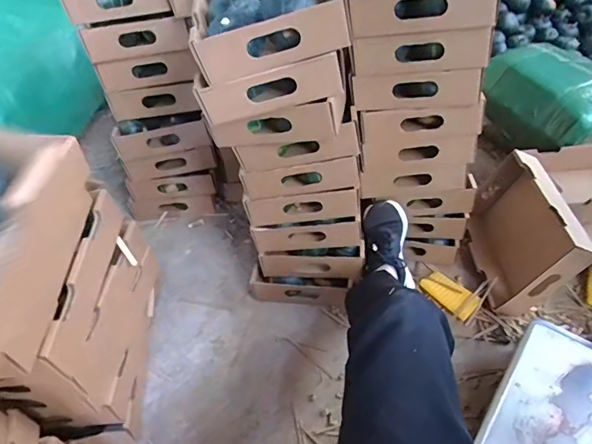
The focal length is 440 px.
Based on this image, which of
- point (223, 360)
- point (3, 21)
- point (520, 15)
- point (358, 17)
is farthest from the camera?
point (520, 15)

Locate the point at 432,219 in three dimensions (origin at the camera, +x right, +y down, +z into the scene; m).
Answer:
(0.304, -0.005, 0.959)

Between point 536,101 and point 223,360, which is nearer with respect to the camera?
point 223,360

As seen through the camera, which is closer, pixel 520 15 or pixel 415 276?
pixel 415 276

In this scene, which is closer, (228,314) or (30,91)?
(228,314)

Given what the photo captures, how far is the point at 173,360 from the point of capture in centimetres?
89.9

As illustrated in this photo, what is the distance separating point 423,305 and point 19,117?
1057 mm

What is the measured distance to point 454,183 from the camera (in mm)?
883

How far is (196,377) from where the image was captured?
0.871 meters

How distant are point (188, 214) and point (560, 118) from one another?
0.957 metres

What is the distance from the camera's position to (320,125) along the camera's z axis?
0.698 meters

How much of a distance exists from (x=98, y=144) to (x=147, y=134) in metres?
0.483

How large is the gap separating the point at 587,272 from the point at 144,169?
1.048 m

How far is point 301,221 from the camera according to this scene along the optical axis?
0.874 metres

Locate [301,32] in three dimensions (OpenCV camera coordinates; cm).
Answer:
(0.8, -25.8, 59.4)

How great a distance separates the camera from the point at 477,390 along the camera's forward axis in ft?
2.696

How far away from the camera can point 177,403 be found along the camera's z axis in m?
0.835

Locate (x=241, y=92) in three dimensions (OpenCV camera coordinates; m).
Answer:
(-0.080, -0.192, 0.653)

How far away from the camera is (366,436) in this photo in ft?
1.473

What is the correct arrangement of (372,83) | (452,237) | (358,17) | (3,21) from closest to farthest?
(358,17)
(372,83)
(452,237)
(3,21)

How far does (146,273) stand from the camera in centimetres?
84.2

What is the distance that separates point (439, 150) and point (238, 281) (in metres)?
0.531

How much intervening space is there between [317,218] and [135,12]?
1.838 ft
